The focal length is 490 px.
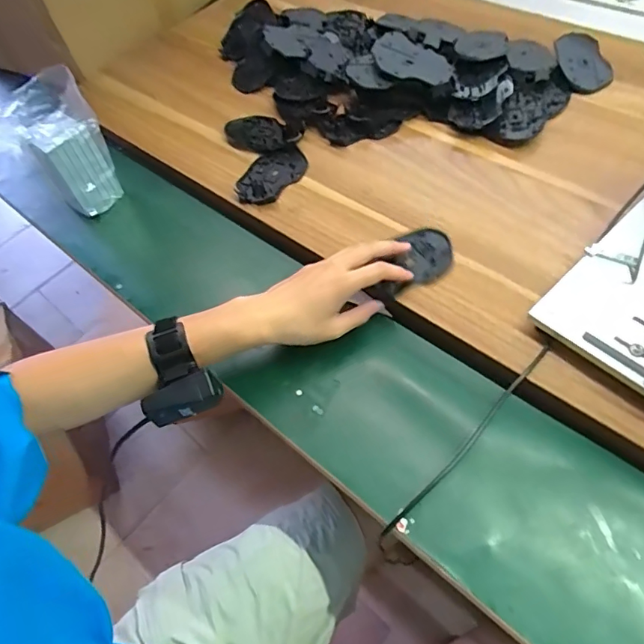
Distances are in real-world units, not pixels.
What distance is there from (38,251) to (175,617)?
157.8 cm

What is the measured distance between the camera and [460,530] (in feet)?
1.36

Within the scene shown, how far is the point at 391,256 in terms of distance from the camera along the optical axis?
20.35 inches

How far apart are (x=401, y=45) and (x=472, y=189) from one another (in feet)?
0.93

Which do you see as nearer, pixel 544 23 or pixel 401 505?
pixel 401 505

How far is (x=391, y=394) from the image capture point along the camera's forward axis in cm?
48.4

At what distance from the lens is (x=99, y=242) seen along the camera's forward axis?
668mm

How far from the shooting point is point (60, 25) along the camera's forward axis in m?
0.90

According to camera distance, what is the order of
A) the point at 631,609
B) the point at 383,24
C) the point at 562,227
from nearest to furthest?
1. the point at 631,609
2. the point at 562,227
3. the point at 383,24

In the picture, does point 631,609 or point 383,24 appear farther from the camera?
point 383,24

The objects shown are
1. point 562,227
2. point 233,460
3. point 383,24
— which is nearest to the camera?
point 562,227

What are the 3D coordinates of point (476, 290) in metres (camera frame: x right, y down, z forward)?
(0.163, -0.032, 0.515)

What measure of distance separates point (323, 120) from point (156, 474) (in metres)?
0.93

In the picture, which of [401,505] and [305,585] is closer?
[401,505]

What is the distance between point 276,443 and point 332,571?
65.9 cm

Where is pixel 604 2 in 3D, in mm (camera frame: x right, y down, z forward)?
(494, -557, 870)

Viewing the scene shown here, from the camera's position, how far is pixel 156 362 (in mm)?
441

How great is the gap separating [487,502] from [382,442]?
0.11 meters

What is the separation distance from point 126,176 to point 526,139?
0.56m

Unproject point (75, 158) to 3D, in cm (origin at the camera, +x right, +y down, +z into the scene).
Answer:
(-30.9, -20.4, 61.2)

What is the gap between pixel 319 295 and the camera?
46.8 centimetres

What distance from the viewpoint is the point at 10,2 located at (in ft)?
2.54

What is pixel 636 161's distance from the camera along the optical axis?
616 mm
